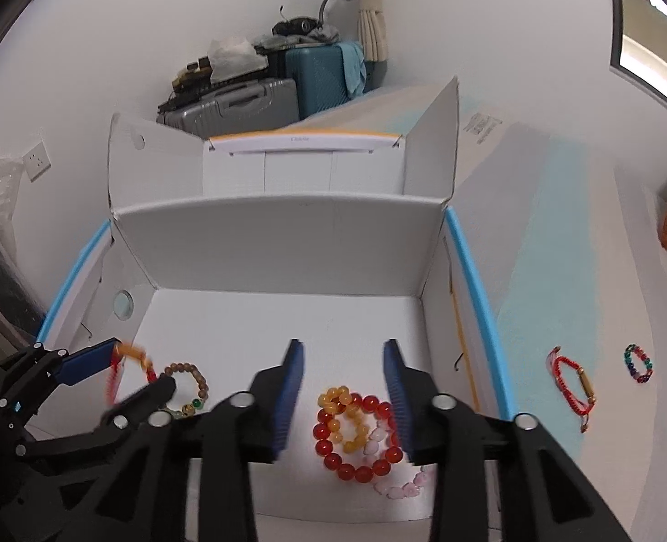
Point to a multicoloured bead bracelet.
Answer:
[638,363]

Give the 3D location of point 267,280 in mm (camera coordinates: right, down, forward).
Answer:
(-69, 10, 286)

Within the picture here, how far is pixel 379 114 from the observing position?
780 millimetres

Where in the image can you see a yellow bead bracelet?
(344, 415)

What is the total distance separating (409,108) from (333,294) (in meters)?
0.828

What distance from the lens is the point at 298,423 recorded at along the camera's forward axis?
0.205 metres

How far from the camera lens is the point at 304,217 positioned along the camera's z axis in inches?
9.03

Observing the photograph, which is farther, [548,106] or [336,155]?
[548,106]

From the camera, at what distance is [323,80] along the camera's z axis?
85.9 cm

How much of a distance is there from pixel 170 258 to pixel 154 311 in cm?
7.6

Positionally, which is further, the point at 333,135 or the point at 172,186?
the point at 333,135

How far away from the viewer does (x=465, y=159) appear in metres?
0.582

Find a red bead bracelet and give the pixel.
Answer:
(362, 438)

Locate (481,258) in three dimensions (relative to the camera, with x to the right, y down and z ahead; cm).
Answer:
(19.4, -1.8, 33.3)

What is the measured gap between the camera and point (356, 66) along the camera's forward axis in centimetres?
91.9

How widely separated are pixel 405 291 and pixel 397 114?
73.3 centimetres

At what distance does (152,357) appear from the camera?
24.6 centimetres

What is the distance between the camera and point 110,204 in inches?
8.80

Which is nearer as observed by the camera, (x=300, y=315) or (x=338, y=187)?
(x=300, y=315)

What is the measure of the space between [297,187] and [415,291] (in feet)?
0.850
